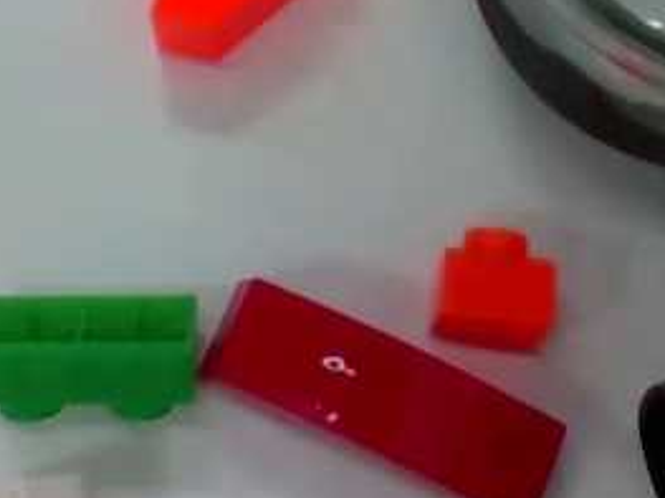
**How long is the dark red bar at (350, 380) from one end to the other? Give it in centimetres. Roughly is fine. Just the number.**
5

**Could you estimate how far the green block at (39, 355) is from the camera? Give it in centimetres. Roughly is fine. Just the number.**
20

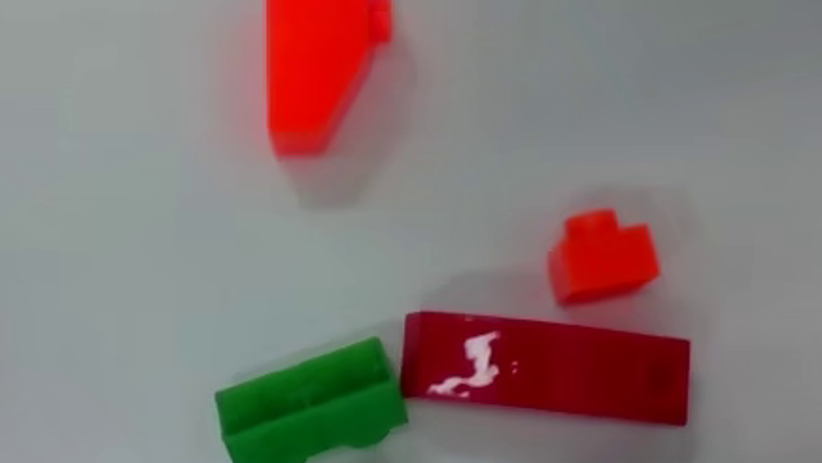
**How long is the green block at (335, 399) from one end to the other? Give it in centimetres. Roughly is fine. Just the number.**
3

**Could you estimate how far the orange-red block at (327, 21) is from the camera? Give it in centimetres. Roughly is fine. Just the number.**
20

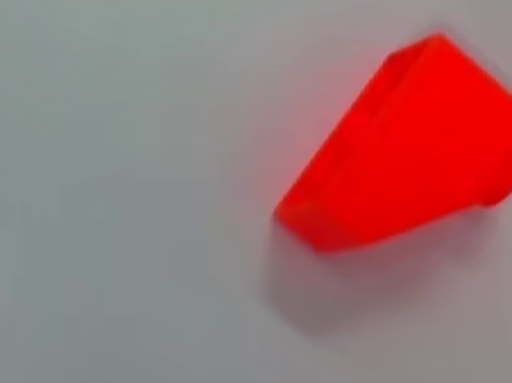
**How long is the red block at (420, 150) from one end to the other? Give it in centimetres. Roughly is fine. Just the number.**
3

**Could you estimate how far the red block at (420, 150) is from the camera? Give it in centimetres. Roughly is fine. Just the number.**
19

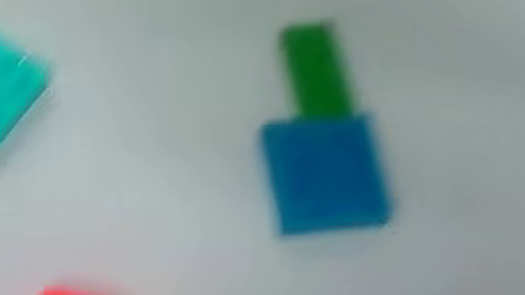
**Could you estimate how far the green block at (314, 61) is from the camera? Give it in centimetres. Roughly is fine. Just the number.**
42

